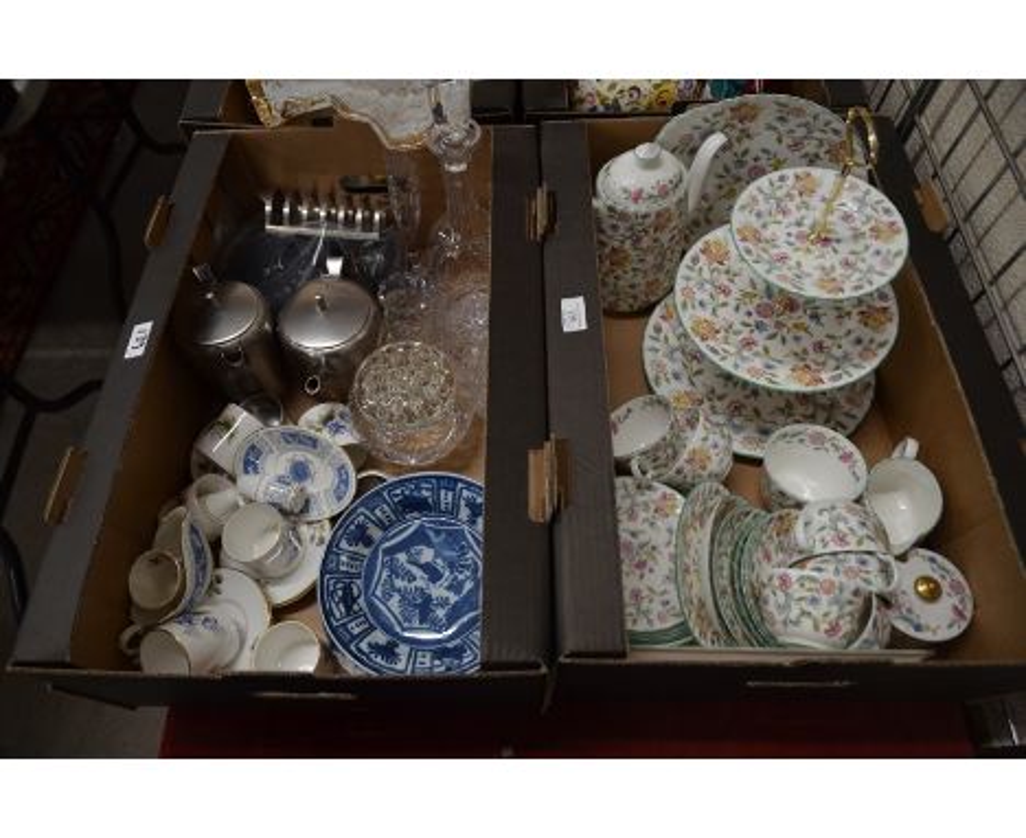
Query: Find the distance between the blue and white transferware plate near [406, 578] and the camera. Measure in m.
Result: 0.993 m from the camera.
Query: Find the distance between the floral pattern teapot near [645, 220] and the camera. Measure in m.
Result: 1.036 m from the camera.
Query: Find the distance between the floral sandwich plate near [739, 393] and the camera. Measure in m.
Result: 1.050 m from the camera.
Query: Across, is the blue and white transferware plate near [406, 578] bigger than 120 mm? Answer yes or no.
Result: yes
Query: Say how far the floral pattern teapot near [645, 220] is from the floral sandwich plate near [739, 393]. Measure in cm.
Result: Looks like 20.0 cm.
